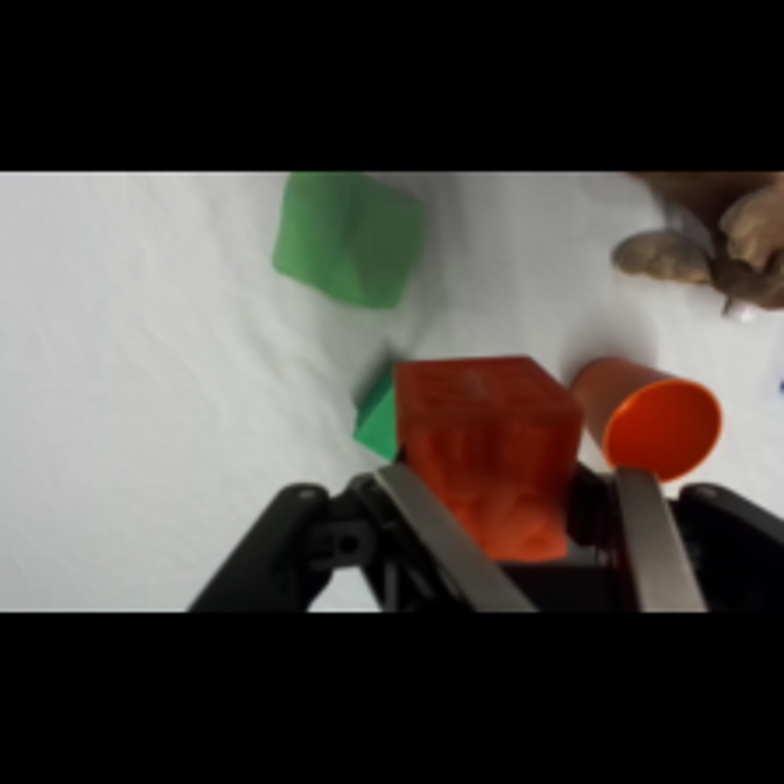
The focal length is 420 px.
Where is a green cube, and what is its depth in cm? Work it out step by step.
Pixel: (351, 239)
Edges: (285, 209), (414, 264)
Size in pixels = sqrt((414 - 285)**2 + (264 - 209)**2) = 140 px
Actual size ~ 9.6 cm
Distance = focal length * actual size / size in pixels = 420 * 9.6 / 140 = 28.8 cm
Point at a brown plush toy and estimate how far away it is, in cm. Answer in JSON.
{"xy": [740, 211], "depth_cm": 23.8}
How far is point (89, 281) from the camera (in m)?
0.320
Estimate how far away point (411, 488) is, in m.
0.104
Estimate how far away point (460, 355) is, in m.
0.347
